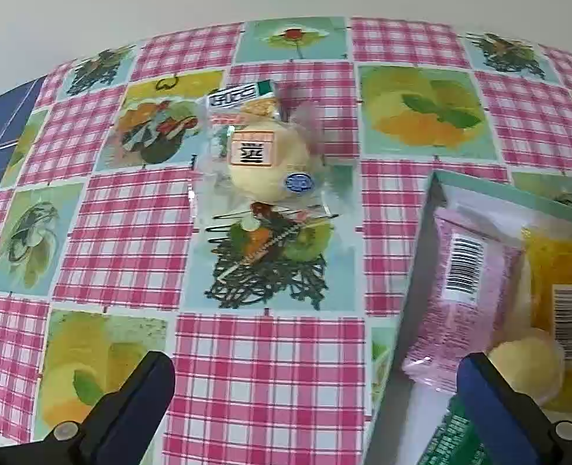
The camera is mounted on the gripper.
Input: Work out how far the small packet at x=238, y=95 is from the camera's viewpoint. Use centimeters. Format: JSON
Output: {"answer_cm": 28.6}
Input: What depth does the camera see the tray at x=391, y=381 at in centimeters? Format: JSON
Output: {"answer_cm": 17.6}
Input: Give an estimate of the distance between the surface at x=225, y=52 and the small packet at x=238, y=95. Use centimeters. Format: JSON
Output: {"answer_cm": 10.9}
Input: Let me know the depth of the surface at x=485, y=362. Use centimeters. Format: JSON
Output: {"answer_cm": 9.3}
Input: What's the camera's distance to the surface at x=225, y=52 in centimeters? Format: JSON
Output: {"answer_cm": 35.4}
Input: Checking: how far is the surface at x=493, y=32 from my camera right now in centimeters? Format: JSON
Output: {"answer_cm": 34.0}
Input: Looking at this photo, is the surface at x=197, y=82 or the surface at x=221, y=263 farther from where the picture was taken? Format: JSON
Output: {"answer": "surface at x=197, y=82"}
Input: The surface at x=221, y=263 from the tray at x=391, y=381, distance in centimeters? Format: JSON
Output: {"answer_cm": 13.6}
